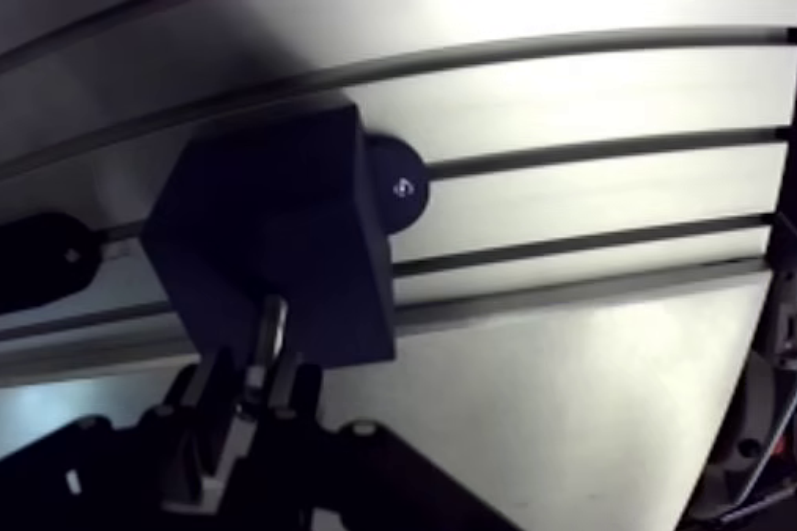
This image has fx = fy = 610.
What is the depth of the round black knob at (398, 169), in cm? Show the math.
Real size ~ 3.8 cm
Edge pixels: (392, 136), (410, 225)
Size in the image = sqrt((410 - 392)**2 + (225 - 136)**2) = 91 px
Distance = focal length * real size / size in the image = 610 * 3.8 / 91 = 25.5 cm
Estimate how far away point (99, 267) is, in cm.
28.7
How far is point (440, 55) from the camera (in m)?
0.221
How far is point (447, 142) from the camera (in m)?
0.241
